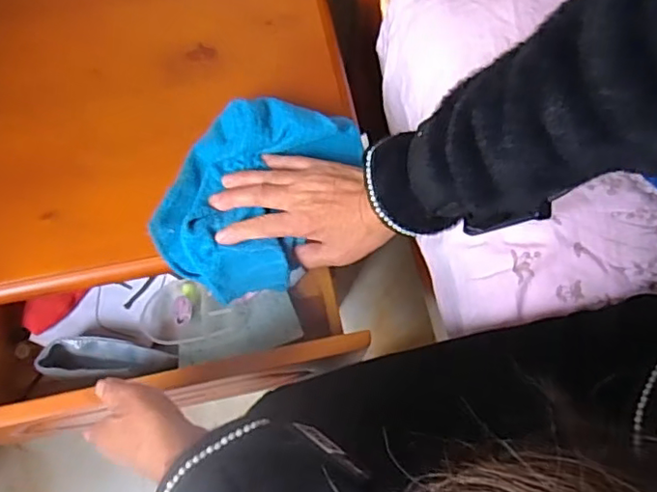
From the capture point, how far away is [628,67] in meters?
0.270

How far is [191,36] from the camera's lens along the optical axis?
1.936ft

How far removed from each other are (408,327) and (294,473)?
0.710 metres

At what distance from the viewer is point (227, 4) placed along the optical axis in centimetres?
60.0

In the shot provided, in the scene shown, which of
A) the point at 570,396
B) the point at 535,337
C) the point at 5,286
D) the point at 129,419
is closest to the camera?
the point at 129,419

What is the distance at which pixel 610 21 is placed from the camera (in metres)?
0.273

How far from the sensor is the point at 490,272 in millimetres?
515

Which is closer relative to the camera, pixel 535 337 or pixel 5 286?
pixel 535 337

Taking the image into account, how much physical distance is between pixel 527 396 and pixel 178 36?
46.7 cm

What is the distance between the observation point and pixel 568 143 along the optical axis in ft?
1.046

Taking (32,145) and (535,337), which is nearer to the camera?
(535,337)

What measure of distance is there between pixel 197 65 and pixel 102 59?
97 mm

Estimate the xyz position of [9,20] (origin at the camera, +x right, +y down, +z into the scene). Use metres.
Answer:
(-0.335, -0.237, 0.602)

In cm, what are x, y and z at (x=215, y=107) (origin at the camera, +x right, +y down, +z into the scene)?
(-11.2, -13.7, 57.5)

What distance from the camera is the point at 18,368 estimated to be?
67.9 cm

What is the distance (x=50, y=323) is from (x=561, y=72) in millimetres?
600

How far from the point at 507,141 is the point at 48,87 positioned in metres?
0.466

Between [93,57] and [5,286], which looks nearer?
[5,286]

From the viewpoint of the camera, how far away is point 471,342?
47.4 cm

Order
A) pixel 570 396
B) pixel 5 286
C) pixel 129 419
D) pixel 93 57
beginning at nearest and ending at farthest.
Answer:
pixel 129 419 → pixel 570 396 → pixel 5 286 → pixel 93 57

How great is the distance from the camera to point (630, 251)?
0.508m

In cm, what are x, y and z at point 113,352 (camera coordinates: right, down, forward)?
(-24.0, 11.9, 64.3)

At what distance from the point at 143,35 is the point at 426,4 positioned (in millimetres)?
286
